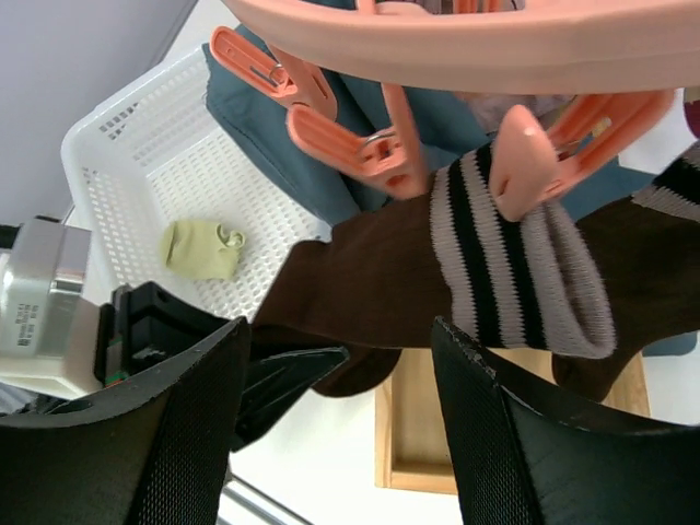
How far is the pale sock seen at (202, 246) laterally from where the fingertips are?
left: 17.5 centimetres
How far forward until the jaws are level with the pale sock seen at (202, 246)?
27.5 centimetres
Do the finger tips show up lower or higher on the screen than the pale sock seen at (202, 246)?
lower
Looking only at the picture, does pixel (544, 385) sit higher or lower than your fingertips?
lower
